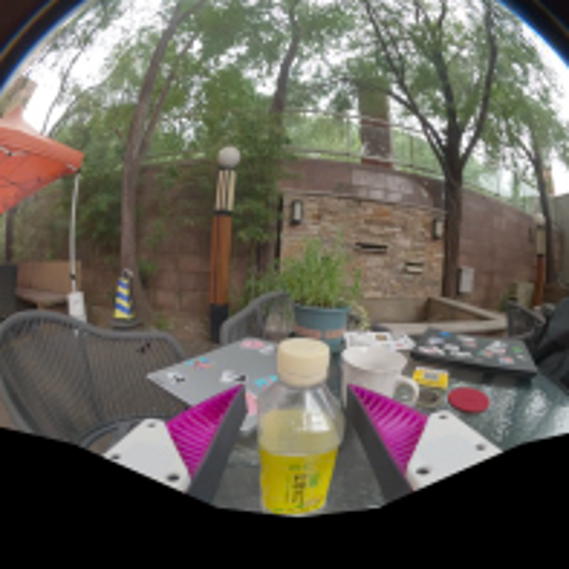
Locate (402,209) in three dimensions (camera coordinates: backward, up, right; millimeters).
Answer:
(-3459, 1166, 1805)

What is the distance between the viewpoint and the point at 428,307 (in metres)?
3.560

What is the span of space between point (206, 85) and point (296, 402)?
377.7cm

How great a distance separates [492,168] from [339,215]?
11.642 ft

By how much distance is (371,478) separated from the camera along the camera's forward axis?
0.201 m

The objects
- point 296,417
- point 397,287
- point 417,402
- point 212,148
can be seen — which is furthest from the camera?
point 397,287

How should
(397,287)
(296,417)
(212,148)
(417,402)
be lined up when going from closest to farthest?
1. (296,417)
2. (417,402)
3. (212,148)
4. (397,287)

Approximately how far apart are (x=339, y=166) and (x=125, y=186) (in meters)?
2.899

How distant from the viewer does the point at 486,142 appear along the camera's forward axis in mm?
3108

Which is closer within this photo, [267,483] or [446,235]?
[267,483]

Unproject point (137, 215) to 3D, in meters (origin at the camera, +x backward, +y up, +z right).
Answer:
(-2.750, 0.887, -1.904)

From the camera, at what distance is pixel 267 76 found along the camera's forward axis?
106.72 inches

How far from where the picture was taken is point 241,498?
178mm

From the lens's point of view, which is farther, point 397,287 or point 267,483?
point 397,287

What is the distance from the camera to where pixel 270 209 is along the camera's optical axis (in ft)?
9.838

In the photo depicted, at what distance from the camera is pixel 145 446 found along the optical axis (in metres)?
0.070

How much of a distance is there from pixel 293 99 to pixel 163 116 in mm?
1872

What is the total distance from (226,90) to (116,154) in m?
1.637

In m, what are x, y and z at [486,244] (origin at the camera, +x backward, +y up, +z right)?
(-3.414, 0.753, 3.632)

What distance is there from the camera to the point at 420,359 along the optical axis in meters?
0.514

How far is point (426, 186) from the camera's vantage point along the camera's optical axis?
345.3 centimetres

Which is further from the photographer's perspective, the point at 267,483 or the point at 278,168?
the point at 278,168

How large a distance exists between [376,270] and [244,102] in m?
3.020
